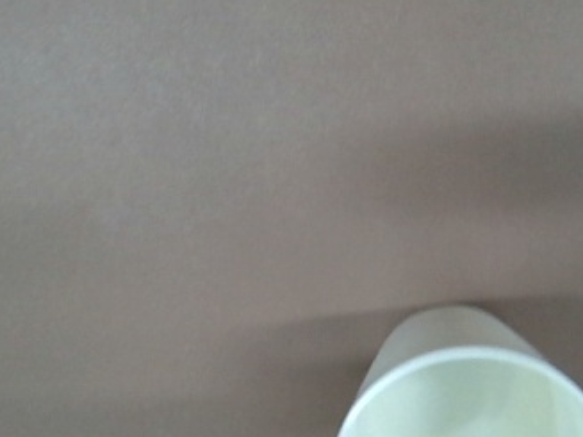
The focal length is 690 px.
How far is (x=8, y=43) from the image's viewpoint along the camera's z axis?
0.859ft

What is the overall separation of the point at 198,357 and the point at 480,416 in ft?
0.37

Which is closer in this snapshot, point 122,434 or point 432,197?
point 432,197

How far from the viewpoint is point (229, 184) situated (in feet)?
0.85

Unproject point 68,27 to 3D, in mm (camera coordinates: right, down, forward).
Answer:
(-77, -66, 258)

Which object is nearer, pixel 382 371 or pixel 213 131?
pixel 382 371

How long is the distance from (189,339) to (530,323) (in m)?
0.13

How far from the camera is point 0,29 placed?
26.1 centimetres

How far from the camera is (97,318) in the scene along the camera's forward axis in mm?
273

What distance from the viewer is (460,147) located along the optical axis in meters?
0.24

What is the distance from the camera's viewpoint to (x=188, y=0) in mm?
251

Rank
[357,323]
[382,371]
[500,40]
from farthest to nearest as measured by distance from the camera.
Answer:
1. [357,323]
2. [500,40]
3. [382,371]

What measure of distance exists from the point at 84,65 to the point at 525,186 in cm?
16.3

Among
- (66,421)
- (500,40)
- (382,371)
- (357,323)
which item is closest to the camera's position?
(382,371)

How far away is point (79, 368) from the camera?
27.7 centimetres

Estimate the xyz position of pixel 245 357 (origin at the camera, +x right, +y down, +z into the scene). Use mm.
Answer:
(-18, 54, 267)

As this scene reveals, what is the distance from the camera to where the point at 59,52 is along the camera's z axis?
10.23 inches

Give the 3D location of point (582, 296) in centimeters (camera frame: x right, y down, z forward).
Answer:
(10.8, 2.9, 24.6)

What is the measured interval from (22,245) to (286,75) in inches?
4.67

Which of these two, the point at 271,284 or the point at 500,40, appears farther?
the point at 271,284

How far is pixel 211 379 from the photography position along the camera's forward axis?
27.0cm

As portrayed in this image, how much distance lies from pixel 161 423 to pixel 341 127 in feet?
0.45

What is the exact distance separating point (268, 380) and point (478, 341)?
104mm
